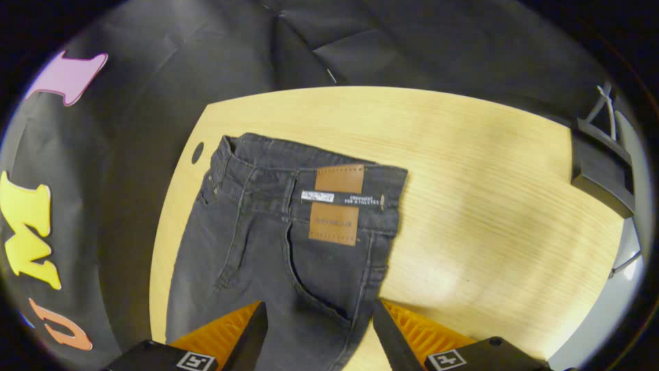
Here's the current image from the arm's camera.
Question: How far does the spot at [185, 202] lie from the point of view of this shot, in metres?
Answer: approximately 0.367 metres

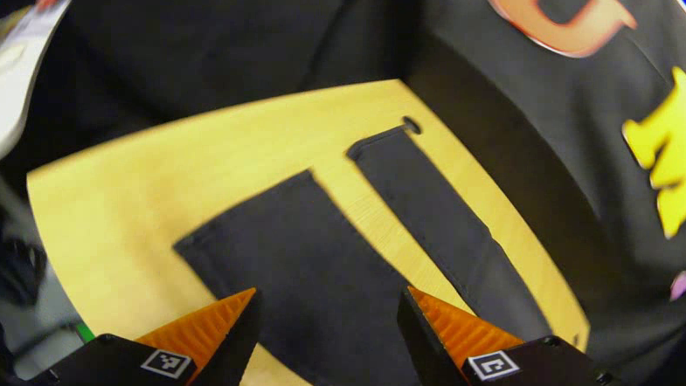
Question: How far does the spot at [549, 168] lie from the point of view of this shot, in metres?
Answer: approximately 0.533 metres

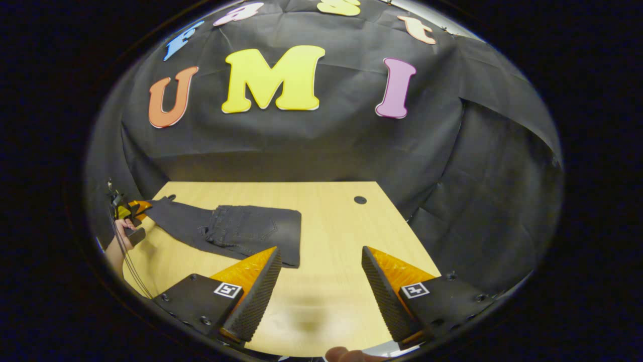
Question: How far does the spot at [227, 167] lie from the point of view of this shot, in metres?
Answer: approximately 0.578 metres

